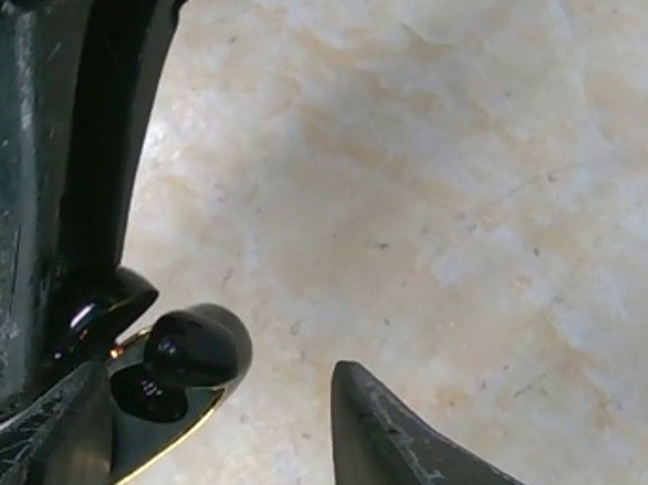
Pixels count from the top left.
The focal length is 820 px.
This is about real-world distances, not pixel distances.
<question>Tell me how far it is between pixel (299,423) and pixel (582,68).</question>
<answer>Just about 19.6 cm.</answer>
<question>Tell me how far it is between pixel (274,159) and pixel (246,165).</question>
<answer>Just about 1.4 cm.</answer>
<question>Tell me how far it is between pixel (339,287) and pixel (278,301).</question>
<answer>Just about 2.8 cm.</answer>
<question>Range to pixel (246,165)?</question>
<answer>Somewhere near 37.9 cm.</answer>
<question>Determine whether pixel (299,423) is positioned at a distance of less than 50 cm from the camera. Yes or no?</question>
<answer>yes</answer>
